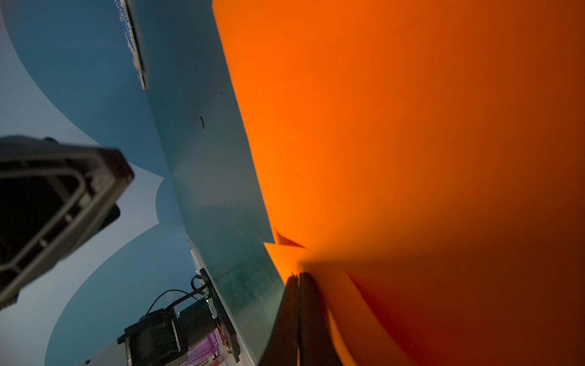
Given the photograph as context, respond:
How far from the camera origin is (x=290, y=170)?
0.270ft

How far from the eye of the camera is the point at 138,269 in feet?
1.937

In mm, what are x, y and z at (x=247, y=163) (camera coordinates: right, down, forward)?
(-26, -3, 111)

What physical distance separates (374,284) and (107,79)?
670mm

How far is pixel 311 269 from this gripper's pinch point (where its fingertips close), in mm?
14

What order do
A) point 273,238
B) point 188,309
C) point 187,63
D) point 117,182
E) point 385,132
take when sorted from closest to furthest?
point 385,132 → point 117,182 → point 273,238 → point 187,63 → point 188,309

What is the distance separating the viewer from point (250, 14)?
0.072 m

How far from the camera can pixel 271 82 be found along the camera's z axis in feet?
0.244

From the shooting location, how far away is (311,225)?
8.3cm

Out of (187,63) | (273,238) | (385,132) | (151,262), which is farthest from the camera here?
(151,262)

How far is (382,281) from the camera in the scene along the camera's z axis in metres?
0.067

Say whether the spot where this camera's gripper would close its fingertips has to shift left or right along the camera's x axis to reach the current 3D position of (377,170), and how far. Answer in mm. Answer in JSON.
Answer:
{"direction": "right", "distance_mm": 23}

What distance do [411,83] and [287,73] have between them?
38 millimetres

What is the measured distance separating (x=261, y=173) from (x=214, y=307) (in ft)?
1.337

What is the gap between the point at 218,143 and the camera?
0.143m

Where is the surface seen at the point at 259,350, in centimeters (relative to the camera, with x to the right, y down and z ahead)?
(-4.1, 19.1, 23.0)

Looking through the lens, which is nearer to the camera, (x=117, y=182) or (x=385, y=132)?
(x=385, y=132)

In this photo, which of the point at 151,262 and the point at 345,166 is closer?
the point at 345,166

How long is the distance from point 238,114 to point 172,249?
689 mm

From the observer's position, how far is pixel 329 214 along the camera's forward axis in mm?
74

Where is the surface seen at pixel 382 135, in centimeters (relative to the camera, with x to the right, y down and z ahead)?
(2.2, -0.8, 5.2)

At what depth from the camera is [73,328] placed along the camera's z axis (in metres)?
0.533

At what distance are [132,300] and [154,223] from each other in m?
0.221

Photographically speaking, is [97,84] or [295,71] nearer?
[295,71]

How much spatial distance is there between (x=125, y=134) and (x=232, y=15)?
0.600 m

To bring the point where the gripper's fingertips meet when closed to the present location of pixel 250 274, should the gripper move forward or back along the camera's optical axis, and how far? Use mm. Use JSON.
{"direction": "forward", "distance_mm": 75}

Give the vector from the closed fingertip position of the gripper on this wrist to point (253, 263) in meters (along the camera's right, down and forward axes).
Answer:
(-0.031, 0.016, 0.061)
